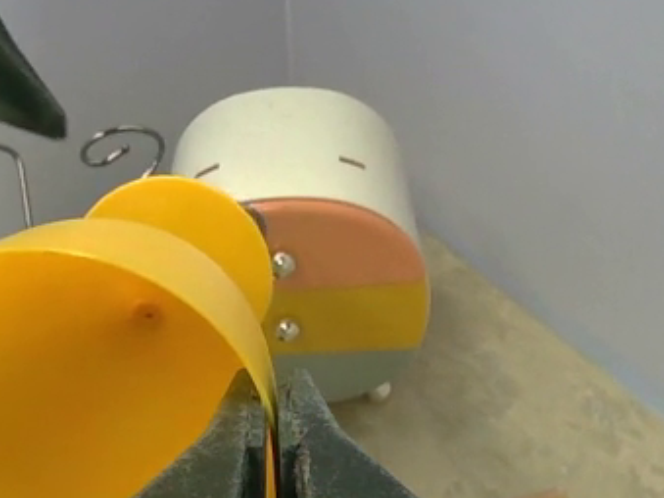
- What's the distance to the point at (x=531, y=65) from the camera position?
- 69.8 cm
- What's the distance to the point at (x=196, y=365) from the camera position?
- 18.4 cm
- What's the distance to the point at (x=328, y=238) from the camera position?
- 57.3 cm
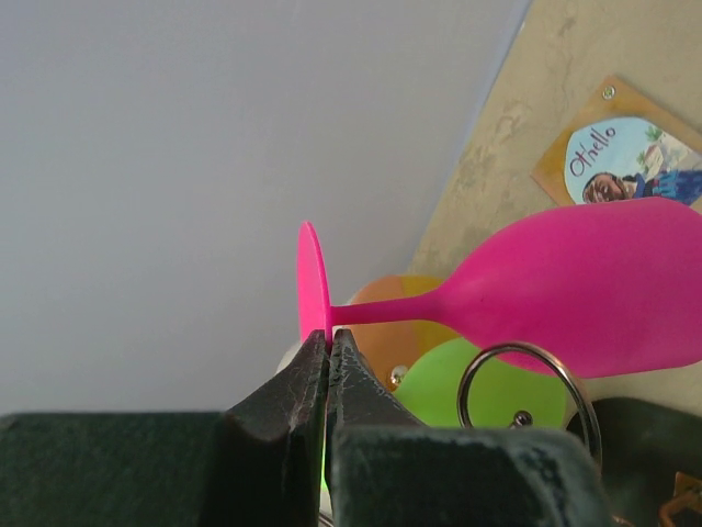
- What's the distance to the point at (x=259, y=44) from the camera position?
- 45.9 cm
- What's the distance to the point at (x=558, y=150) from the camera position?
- 48.7 cm
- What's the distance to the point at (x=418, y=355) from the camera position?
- 39.2 cm
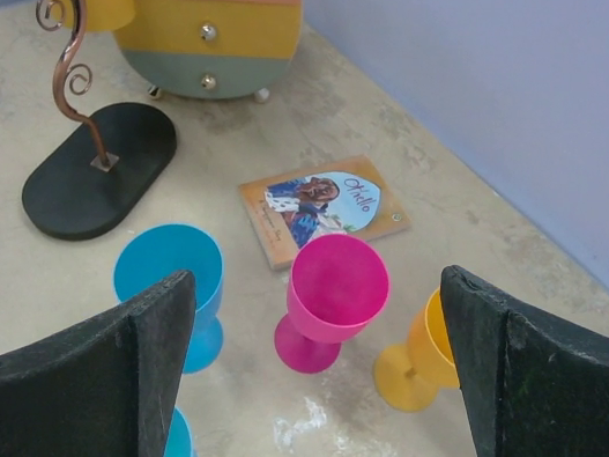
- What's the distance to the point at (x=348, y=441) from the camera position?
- 46.0 cm
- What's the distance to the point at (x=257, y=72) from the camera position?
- 61.9 cm
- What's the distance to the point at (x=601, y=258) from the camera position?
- 61.9 cm
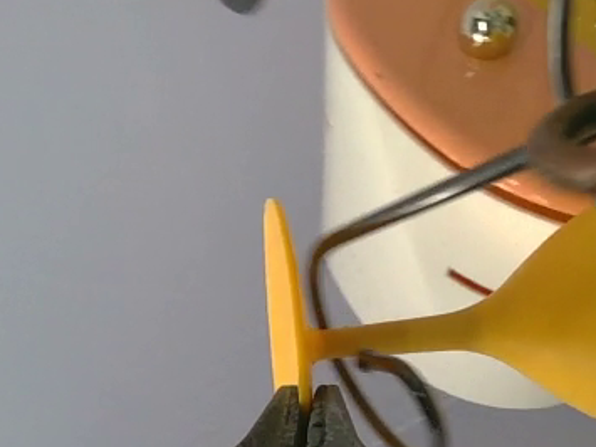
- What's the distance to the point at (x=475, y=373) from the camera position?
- 32.9 cm
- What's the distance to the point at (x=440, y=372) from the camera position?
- 34.3 cm
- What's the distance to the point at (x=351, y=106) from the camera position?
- 28.3 cm
